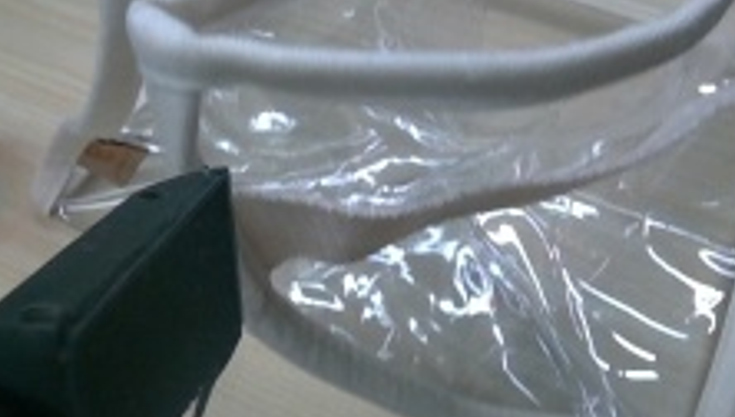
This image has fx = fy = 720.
(1) distance camera the spot at (114, 18)
(Unit: inches)
Solution: 6.3 inches
(2) distance camera the spot at (590, 349)
(Unit: inches)
Solution: 9.0 inches
(3) distance camera the spot at (597, 325)
(Unit: inches)
Solution: 9.2 inches
(4) distance camera the spot at (471, 41)
(Unit: inches)
Solution: 12.1 inches
(5) distance camera the spot at (263, 349)
(Unit: inches)
Solution: 9.7 inches
(6) distance camera the spot at (554, 302)
(Unit: inches)
Solution: 9.4 inches
(7) Depth reading at the spot at (461, 369) in inches?
Solution: 9.2 inches
(8) Report the point-to-point distance between the spot at (471, 41) and the spot at (263, 349). (Unit: inches)
Solution: 6.1 inches
